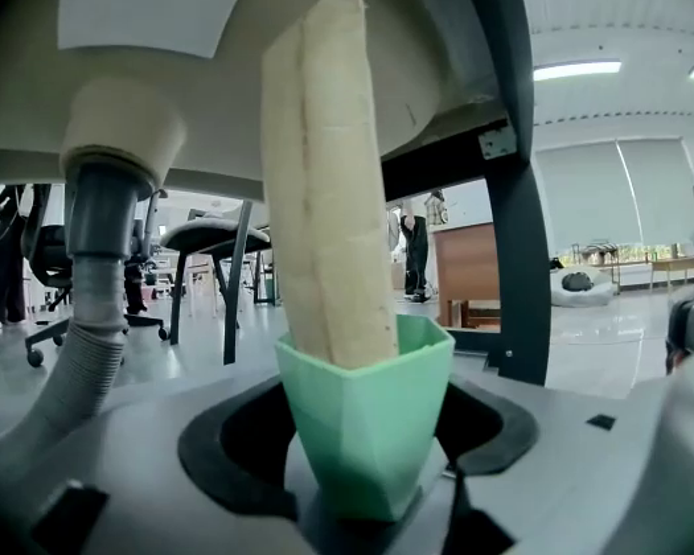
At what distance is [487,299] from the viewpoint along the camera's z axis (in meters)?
0.772

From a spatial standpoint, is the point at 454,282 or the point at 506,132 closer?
the point at 506,132

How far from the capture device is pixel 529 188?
0.581ft

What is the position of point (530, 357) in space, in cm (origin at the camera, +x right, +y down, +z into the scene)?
(23.2, 10.5, 18.6)

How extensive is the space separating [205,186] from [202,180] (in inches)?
0.43

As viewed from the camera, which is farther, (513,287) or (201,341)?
(201,341)

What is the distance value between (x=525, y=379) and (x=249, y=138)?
0.403m

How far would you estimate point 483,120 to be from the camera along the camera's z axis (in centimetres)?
19.8

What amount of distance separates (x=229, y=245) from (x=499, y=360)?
80.1 cm

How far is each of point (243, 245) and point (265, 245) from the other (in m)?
0.180

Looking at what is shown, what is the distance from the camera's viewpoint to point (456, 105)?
7.29 inches

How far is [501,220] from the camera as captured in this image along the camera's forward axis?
0.207 meters

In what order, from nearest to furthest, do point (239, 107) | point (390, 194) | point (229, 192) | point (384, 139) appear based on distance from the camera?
point (239, 107), point (384, 139), point (229, 192), point (390, 194)

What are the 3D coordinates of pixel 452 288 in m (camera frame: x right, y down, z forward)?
(0.514, 0.057, 0.894)

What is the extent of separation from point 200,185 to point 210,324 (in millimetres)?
1177

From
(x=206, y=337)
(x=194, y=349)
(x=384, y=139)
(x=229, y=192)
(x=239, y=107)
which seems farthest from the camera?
(x=206, y=337)

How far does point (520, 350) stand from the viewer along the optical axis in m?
0.196

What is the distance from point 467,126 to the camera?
8.49 inches

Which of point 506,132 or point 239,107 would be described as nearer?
point 239,107

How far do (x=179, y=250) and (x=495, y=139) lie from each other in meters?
1.060

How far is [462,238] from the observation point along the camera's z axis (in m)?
0.836

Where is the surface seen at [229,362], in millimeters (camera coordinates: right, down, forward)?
(-343, 247, 519)

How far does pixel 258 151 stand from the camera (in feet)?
0.511
